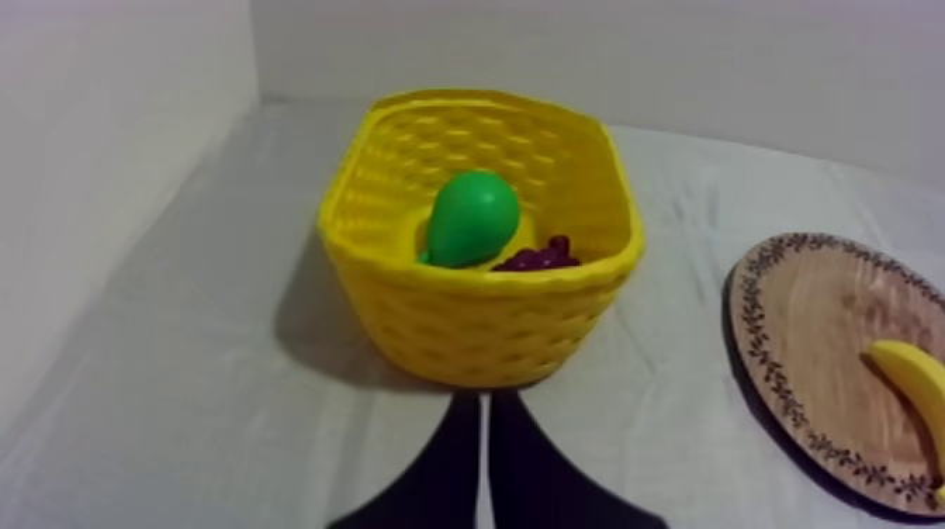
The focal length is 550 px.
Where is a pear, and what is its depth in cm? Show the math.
Position in the image: (473, 218)
Edges: (432, 211), (515, 231)
Size in the image = sqrt((515 - 432)^2 + (231 - 211)^2) = 85 px
Physical size ≈ 6.5 cm
Depth = focal length * physical size / size in the image = 550 * 6.5 / 85 = 42.1 cm
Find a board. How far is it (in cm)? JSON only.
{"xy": [803, 325], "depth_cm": 38.5}
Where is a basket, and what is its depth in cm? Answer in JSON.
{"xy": [478, 331], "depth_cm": 29.2}
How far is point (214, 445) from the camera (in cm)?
30.0
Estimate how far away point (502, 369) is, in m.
0.322
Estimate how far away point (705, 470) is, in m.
0.297
